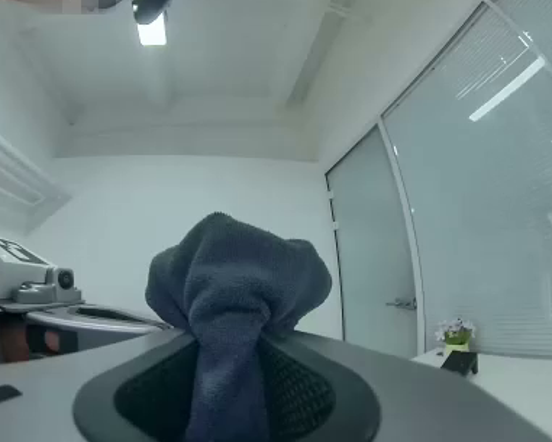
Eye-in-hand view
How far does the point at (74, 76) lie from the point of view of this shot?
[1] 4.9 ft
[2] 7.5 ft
1
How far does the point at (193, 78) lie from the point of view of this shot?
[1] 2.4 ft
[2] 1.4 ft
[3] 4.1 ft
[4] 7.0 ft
4
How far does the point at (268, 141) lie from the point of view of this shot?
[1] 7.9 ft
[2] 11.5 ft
1
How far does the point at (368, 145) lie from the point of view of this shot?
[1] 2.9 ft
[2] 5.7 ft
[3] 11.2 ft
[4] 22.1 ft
2
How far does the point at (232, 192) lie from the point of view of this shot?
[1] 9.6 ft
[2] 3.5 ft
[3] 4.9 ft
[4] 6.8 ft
4
